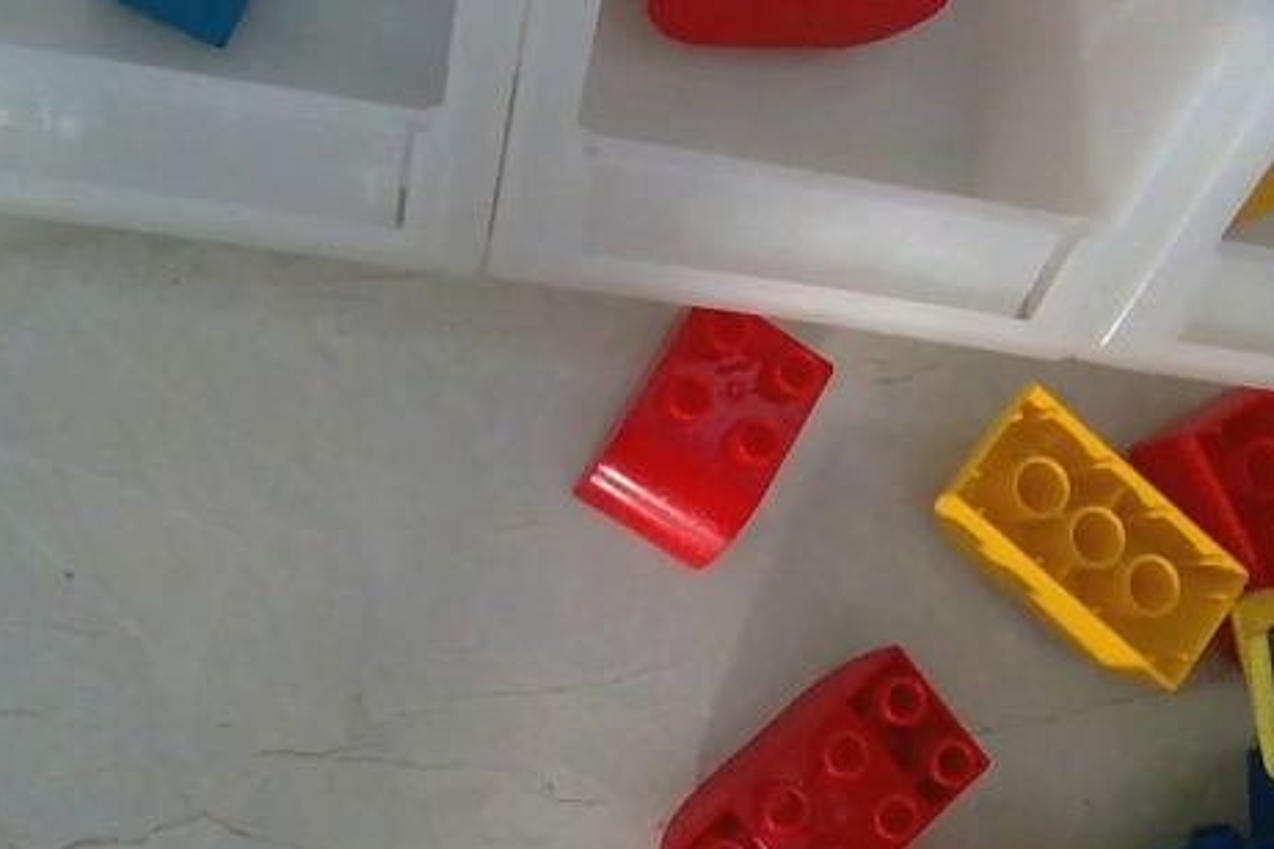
Operator: As a diptych made by cutting this image in two, which panel omits the yellow brick located at (1052,516), right or left?
Robot: left
Operator: Is the horizontal gap from the yellow brick located at (1052,516) to the right edge bigger than half the image width?
Robot: no
